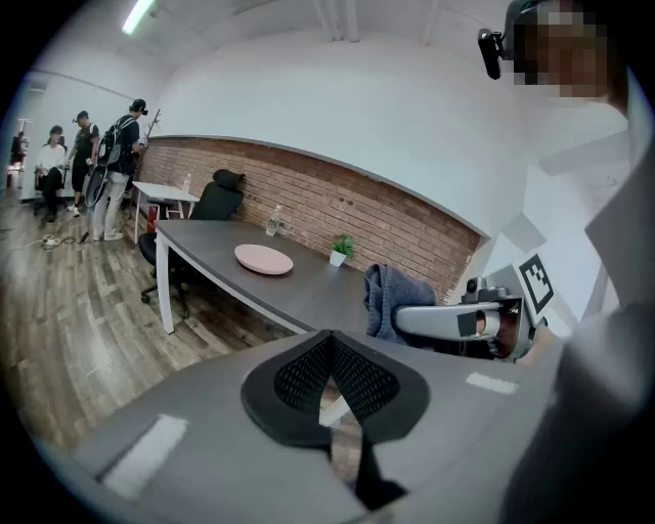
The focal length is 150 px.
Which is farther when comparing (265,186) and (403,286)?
(265,186)

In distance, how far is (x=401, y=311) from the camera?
0.426 feet

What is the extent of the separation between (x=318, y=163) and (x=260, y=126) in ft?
2.029

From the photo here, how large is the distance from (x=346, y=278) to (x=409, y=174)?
0.803 m

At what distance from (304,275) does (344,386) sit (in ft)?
2.057

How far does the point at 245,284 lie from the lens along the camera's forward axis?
45.4cm

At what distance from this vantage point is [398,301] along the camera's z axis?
14.0 cm

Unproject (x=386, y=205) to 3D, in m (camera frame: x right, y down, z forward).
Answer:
(0.417, -0.393, 1.071)

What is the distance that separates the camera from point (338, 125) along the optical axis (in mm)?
900

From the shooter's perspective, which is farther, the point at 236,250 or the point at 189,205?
the point at 189,205

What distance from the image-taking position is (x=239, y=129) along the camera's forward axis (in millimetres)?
1024

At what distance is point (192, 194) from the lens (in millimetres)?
1357

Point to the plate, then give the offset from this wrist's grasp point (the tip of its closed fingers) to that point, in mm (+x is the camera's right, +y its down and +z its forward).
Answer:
(264, 259), offset (-308, -48, 567)

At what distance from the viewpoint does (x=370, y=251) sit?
1.144 meters

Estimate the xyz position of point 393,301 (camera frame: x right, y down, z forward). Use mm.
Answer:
(61, 42, 140)

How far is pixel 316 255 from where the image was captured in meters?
1.111

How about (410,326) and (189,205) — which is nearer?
(410,326)

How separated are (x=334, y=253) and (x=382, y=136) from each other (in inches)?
34.61
